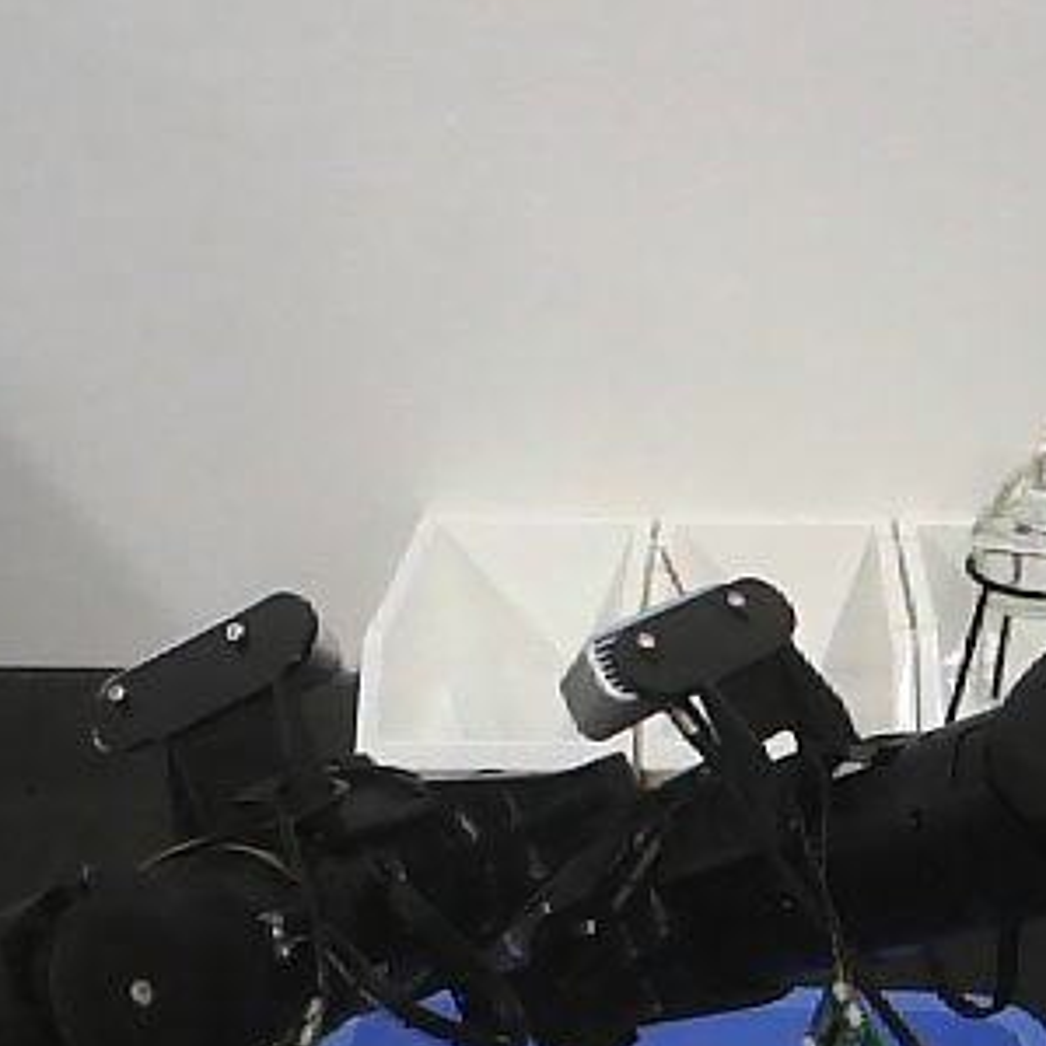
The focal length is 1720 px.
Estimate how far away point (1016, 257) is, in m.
1.069
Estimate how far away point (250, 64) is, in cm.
103.2
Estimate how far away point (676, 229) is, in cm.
106.3
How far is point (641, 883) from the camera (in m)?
0.508
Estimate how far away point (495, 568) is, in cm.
114.2
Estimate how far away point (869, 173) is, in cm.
104.7
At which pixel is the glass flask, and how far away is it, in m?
(1040, 543), 1.014 m
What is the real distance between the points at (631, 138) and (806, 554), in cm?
28.6
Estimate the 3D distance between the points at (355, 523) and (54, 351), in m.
0.218
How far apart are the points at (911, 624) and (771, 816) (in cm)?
52.4
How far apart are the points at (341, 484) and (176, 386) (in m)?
0.120
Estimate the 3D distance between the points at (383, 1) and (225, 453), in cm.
30.4
